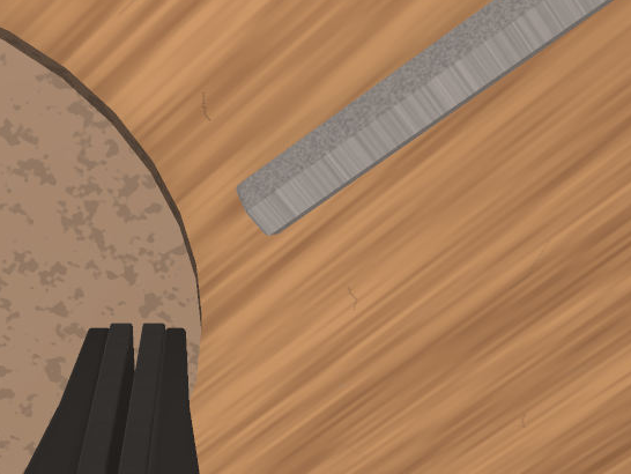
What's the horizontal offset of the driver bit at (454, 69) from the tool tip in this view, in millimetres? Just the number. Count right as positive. 37
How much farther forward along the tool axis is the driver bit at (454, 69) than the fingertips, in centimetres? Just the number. 2.4
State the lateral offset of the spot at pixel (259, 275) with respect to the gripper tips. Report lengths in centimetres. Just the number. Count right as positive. 1.4
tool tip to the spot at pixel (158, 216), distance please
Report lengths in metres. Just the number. 0.028
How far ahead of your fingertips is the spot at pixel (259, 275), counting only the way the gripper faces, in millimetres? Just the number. 33
